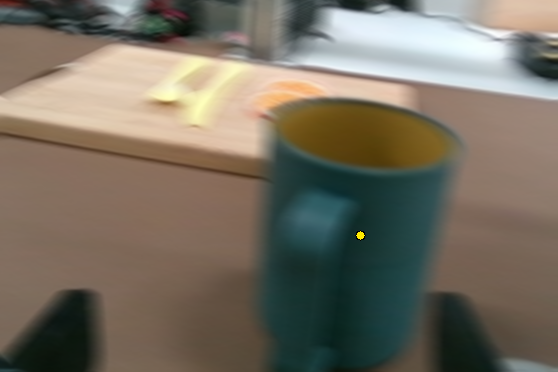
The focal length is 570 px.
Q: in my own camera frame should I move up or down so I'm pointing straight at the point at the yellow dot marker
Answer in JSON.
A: {"value": "up"}
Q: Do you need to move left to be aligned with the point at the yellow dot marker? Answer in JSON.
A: {"value": false}
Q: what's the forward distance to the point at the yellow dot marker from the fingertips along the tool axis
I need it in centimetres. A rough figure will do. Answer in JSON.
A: {"value_cm": 5}
